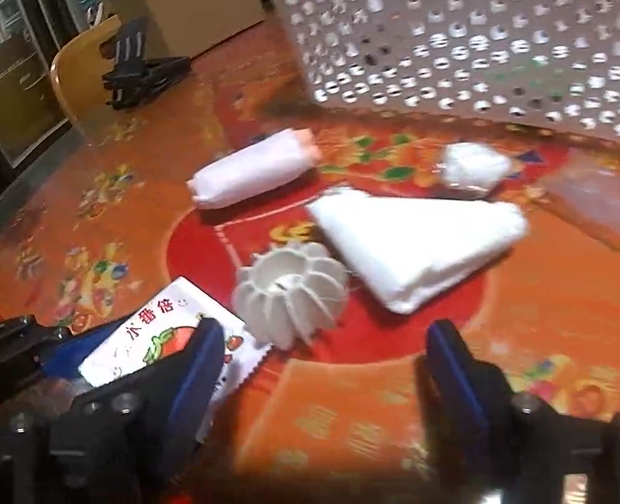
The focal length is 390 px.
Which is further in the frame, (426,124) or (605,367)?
(426,124)

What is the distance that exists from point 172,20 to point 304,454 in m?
0.544

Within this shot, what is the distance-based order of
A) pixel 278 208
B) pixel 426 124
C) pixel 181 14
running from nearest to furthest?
pixel 278 208
pixel 426 124
pixel 181 14

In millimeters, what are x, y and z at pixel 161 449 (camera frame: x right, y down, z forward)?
(-34, 45, 74)

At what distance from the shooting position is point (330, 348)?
0.502 feet

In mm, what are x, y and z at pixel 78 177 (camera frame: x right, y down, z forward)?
(-232, -70, 328)

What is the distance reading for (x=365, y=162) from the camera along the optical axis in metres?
0.230

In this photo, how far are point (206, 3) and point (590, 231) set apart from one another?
22.35 inches

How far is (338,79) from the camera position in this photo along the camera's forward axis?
0.785ft

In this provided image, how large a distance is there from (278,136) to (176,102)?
9.26 inches

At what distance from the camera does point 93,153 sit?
0.359 metres

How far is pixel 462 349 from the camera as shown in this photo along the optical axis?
102mm

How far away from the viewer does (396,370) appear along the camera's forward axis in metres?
0.139

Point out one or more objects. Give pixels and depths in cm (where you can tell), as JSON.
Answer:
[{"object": "rolled pink-white cloth", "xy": [255, 170], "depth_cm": 20.9}, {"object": "clear plastic bag", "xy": [596, 201]}, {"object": "white ribbed soft ring", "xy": [293, 295]}, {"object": "folded white cloth", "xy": [424, 239], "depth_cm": 14.3}, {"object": "small white wad", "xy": [474, 167], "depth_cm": 17.0}, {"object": "white perforated basket", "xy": [487, 45], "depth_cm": 16.9}]

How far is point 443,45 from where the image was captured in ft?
0.603

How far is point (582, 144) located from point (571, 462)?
0.211 m

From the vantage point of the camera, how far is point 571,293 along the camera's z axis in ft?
0.447
